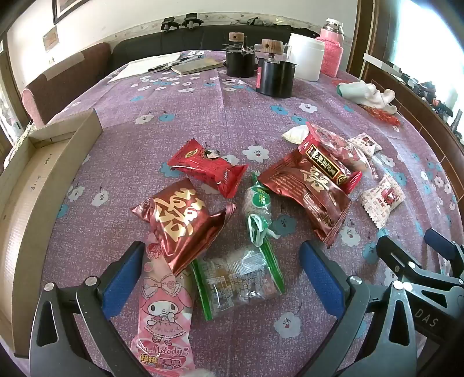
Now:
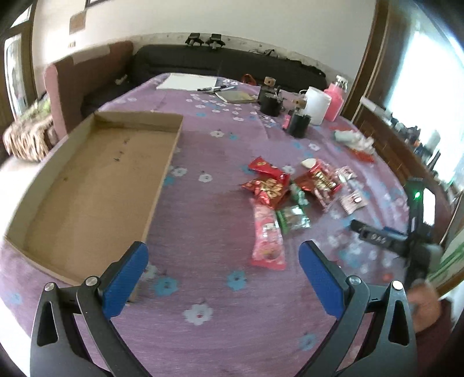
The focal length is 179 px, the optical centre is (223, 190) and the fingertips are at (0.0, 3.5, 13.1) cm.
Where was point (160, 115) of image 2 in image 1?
[74, 119]
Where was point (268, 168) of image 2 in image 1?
[199, 160]
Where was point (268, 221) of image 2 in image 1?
[161, 297]
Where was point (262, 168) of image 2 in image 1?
[190, 163]
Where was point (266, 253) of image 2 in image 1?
[151, 361]
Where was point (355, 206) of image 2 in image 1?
[390, 207]
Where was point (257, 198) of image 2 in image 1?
[155, 235]
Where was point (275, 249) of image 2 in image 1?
[170, 357]
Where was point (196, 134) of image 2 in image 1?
[117, 129]
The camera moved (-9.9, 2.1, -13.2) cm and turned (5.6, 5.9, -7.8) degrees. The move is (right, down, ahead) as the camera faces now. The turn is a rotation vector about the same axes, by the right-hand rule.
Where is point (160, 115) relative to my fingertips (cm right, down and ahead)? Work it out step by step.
Same point in image 1: (74, 119)
Lens distortion: too large to triangulate
Estimated depth ≈ 28.1 cm
Right of the camera ≈ -11.1 cm
Down from the camera ≈ -13.1 cm
Offset = (right, down, depth) - fingertips = (-11.1, -13.1, 28.1) - (0.0, 3.5, 13.1) = (-11.1, -16.6, 15.0) cm
Between the fingers? no
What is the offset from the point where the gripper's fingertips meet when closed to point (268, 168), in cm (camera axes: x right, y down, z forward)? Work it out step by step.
Same point in image 1: (199, 160)
Lens distortion: small
Corrected for the turn = (199, 160) rotated by (-5.6, -5.9, 7.8) degrees = (184, 173)
Disparity in x = 184 - 268 = -84 px
Pixels from centre = 184 - 223 = -39 px
Depth = (focal length × move right - pixels from centre × move ahead) / disparity = (179 × (-9.9) - (-39) × (-13.2)) / (-84) = (-1772.1 - 514.8) / (-84) = -2286.9 / (-84) = 27.2 cm
Right of the camera ≈ 7.0 cm
Down from the camera ≈ -3.4 cm
Offset = (right, down, depth) - fingertips = (7.0, -3.4, 27.2) - (0.0, 3.5, 13.1) = (7.0, -6.9, 14.1) cm
Between the fingers? no
